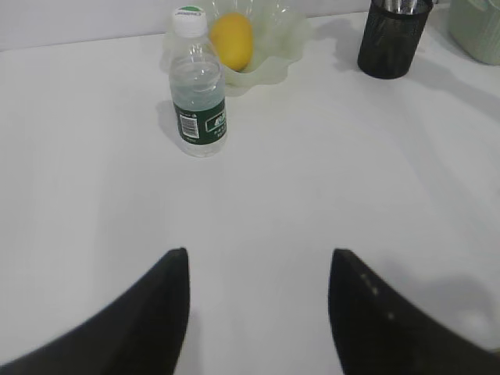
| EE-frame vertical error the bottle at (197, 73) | 3.0 cm up |
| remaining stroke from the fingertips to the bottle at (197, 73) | 30.6 cm |
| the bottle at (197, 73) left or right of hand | left |
